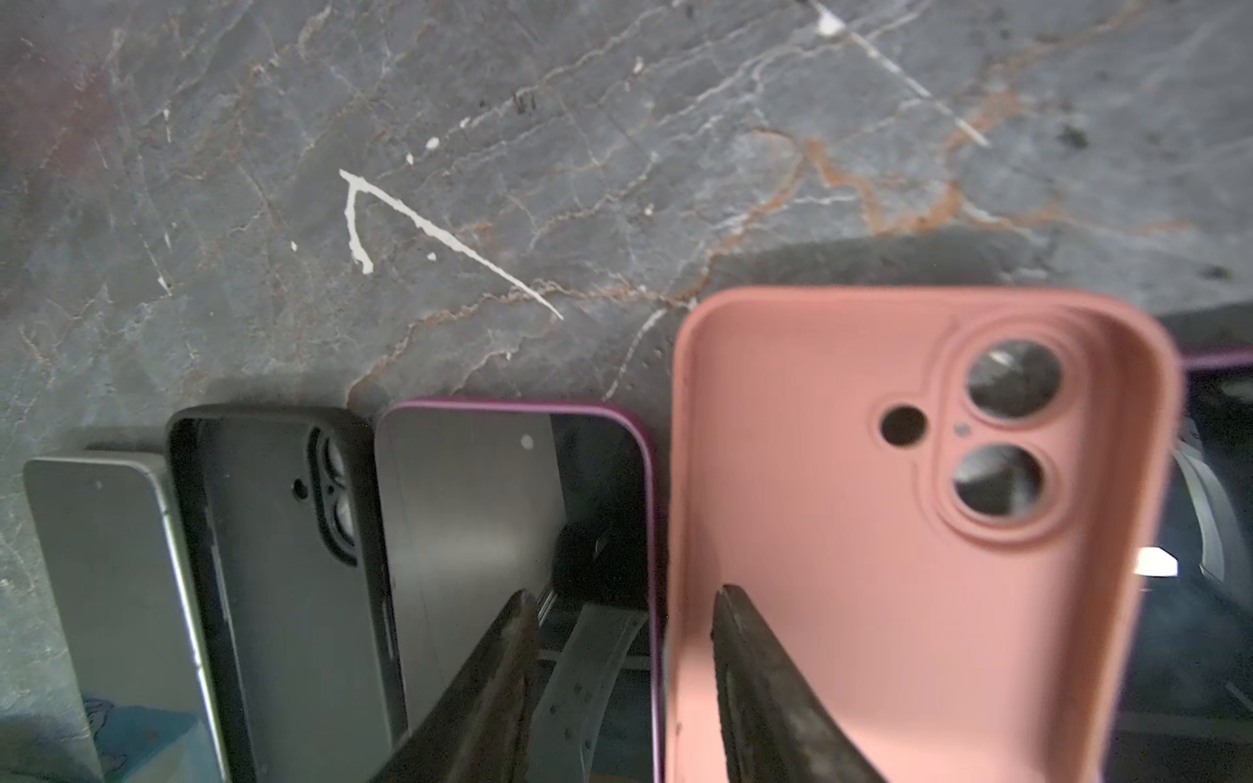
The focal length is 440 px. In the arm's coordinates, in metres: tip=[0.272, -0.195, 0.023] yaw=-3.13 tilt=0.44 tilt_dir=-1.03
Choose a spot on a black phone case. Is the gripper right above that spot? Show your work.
Black phone case: pixel (293, 596)
Going straight down, the gripper lands at: (632, 602)
Offset right in the picture ≈ -0.107 m
Offset up in the picture ≈ -0.017 m
Picture right, in the arm's axes = (cos(yaw), sin(yaw)) = (cos(-3.13), sin(-3.13)) = (-1.000, -0.012)
Picture up, in the arm's axes = (-sin(yaw), cos(yaw)) = (0.012, -1.000)
Move = offset right · picture right + offset up · picture up = -0.107 · (-1.000, -0.012) + (-0.017) · (0.012, -1.000) = (0.107, 0.018) m
Target = tip + move = (0.272, -0.195) + (0.107, 0.018) = (0.379, -0.177) m
Distance to move = √(0.107² + 0.018²) = 0.109 m
Lined up (within 0.02 m)? 0.109 ≥ 0.02, so no
